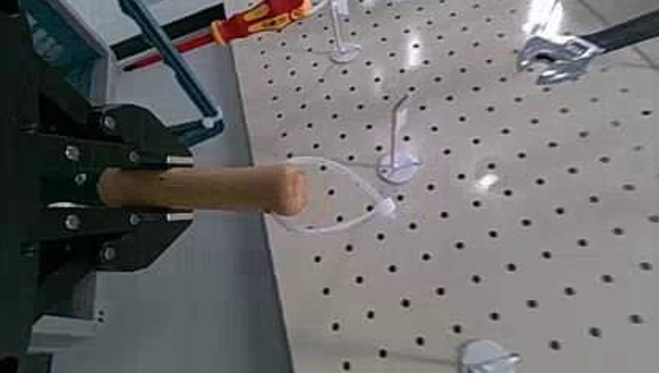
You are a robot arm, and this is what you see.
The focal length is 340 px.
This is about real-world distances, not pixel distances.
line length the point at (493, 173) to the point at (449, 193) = 4 cm.
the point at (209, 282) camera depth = 35 cm.
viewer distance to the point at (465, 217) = 29 cm.
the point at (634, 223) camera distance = 26 cm.
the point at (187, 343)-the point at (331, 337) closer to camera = The point at (331, 337).
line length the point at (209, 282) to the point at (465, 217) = 25 cm.
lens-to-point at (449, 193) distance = 30 cm.
